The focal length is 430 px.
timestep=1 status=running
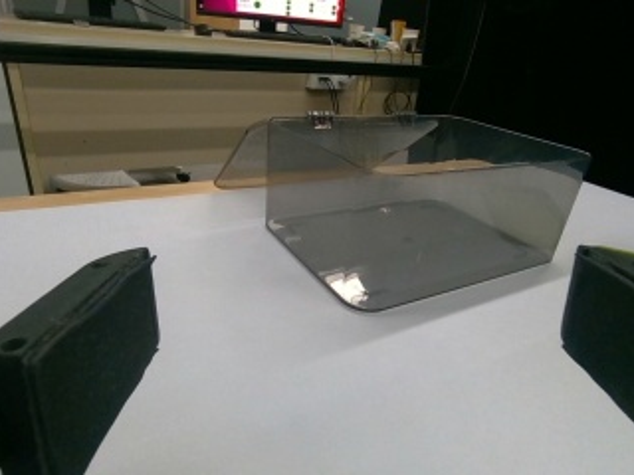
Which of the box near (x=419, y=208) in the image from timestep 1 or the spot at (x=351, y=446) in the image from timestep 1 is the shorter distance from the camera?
The spot at (x=351, y=446) in the image from timestep 1.
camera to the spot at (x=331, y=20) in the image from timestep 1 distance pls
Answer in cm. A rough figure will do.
161cm.
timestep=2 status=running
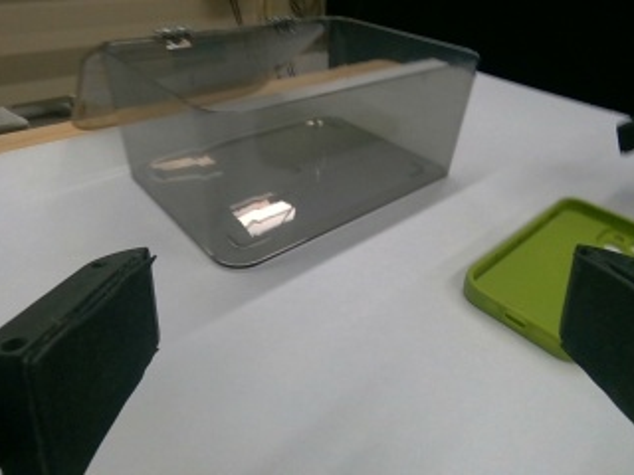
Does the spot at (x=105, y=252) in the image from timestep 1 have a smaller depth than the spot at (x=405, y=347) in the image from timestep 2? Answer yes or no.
No.
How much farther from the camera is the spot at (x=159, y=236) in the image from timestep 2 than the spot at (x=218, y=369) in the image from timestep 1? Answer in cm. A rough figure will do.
5cm.
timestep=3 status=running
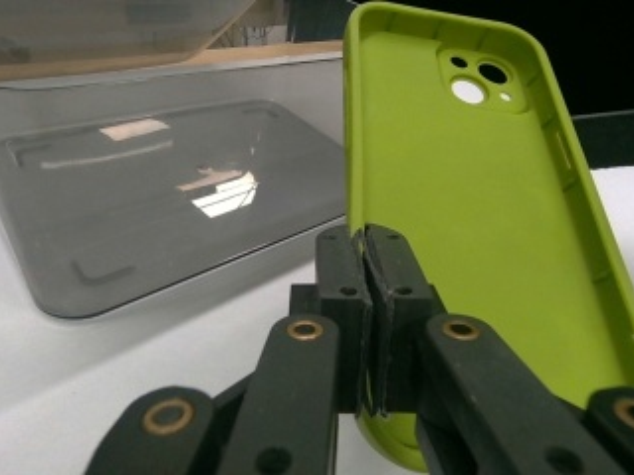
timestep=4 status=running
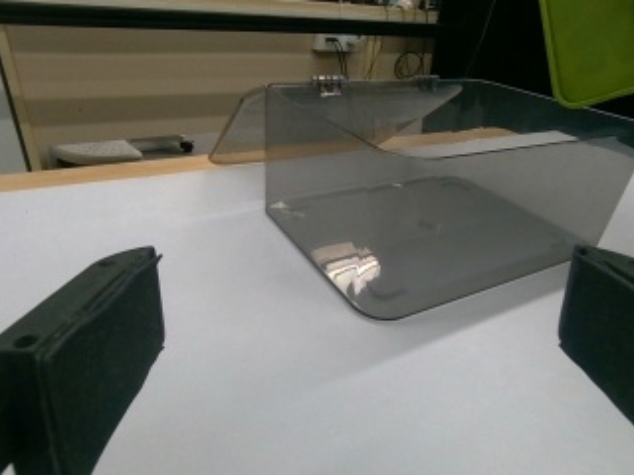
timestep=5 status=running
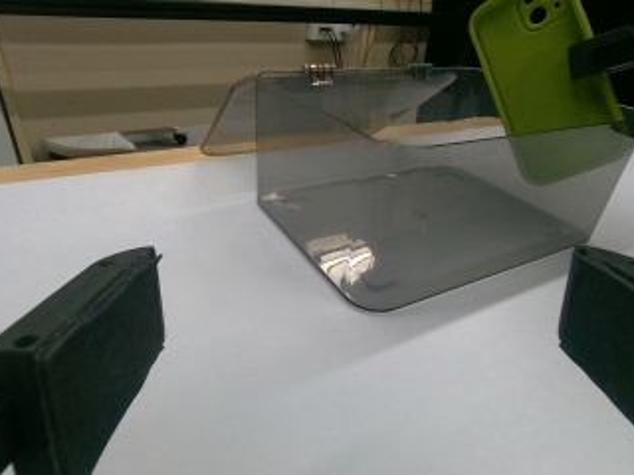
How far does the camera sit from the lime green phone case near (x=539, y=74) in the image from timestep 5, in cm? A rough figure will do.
33cm.
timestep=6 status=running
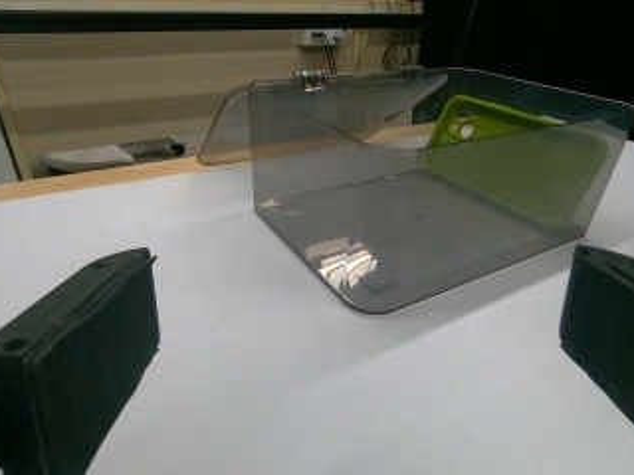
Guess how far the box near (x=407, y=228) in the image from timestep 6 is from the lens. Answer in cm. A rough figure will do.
22cm.
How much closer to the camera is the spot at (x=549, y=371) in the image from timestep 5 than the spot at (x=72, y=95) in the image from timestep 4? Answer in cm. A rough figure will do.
100cm.
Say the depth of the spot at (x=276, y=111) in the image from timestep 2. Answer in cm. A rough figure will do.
21cm.
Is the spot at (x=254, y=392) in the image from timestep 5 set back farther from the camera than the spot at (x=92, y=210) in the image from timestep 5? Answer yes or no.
No.
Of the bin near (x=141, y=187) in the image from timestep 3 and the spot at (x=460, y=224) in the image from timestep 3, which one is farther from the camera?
The bin near (x=141, y=187) in the image from timestep 3.
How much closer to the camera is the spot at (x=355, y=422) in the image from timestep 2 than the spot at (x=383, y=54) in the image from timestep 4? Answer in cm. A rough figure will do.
145cm.
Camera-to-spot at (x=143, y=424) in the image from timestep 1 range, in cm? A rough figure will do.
20cm.
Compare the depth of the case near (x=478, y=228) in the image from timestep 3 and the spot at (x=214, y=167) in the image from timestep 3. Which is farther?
The spot at (x=214, y=167) in the image from timestep 3.
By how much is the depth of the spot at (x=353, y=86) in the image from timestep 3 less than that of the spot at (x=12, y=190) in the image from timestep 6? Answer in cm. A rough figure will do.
27cm.
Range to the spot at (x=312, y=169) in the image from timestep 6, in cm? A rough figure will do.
25cm.
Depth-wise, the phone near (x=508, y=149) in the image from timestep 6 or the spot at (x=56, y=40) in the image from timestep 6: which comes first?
The phone near (x=508, y=149) in the image from timestep 6.
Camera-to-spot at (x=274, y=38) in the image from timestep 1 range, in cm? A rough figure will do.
156cm.
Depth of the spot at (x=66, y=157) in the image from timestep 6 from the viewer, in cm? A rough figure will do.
128cm.
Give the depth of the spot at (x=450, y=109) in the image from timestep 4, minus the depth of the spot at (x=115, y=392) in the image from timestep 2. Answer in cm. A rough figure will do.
34cm.
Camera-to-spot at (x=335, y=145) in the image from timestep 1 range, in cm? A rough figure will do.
42cm.
